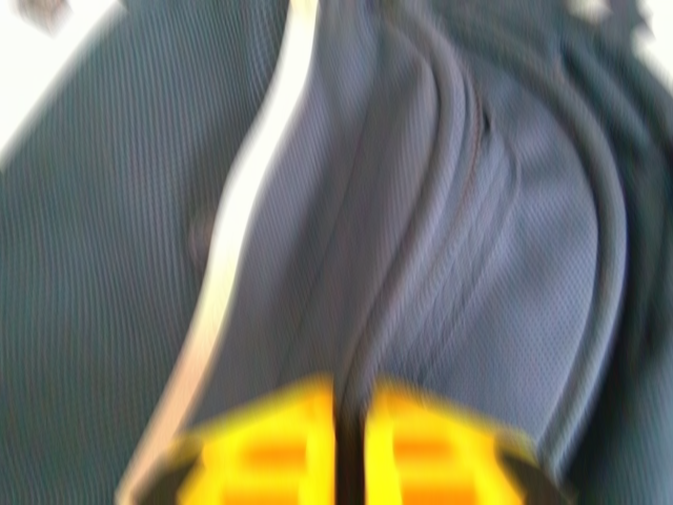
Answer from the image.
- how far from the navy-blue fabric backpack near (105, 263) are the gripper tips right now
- It measures 8.5 centimetres.
